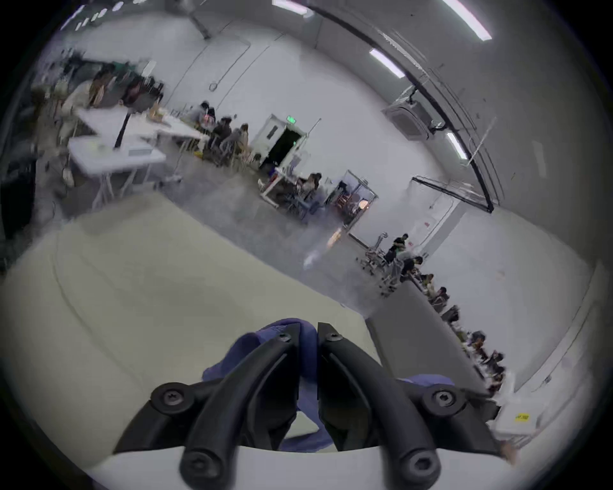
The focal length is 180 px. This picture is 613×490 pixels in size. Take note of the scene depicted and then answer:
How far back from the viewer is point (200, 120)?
10.297 feet

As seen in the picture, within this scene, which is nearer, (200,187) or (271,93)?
(200,187)

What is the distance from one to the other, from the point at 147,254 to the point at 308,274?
87.15 inches

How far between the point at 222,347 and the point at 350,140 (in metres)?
7.08

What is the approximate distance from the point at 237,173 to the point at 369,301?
455.3 cm

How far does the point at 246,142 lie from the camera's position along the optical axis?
4.38m

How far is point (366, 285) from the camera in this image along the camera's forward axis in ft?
12.99

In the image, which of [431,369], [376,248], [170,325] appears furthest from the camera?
[376,248]

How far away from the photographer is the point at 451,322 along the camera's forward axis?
13.937 feet

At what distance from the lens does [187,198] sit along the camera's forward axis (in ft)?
6.71

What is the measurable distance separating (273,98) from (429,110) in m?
5.21

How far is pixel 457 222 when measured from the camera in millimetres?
6149

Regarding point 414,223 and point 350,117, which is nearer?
point 350,117

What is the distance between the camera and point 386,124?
5.59 m

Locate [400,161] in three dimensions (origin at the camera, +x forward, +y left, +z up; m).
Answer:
(6.248, -3.782, 3.408)

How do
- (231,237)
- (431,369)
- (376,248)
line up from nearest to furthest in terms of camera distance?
(431,369) < (231,237) < (376,248)

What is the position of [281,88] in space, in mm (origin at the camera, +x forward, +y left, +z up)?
(4867, 917, 5601)

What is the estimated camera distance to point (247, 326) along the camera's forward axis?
28.91 inches

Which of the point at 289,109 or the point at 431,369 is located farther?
the point at 289,109

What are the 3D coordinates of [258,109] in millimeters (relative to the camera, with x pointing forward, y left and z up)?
(5167, 1716, 4876)

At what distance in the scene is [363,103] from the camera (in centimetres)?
522.9

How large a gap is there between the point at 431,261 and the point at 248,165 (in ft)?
27.30

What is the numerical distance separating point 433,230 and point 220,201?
773.3 cm
